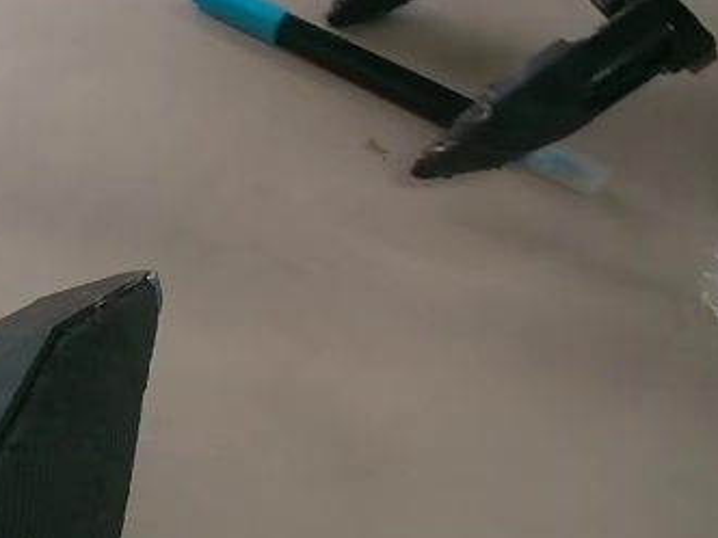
**Question:** Tell me the distance from the camera to the spot at pixel (x=567, y=59).
**Answer:** about 22.8 cm

**Question:** Distance from camera to the spot at pixel (x=628, y=318): does it exceed 48 cm? (yes/no)
**Answer:** no

**Question:** From where the camera stands, is the spot at pixel (x=405, y=150) or the spot at pixel (x=344, y=344) closer?
**Answer:** the spot at pixel (x=344, y=344)

**Question:** Along the optical axis, what's the offset from the spot at pixel (x=94, y=523) to the spot at pixel (x=708, y=284)?
**Answer:** about 16.7 cm

**Question:** How much distance separates the camera from the spot at pixel (x=409, y=221)?
**Answer:** about 24.1 cm

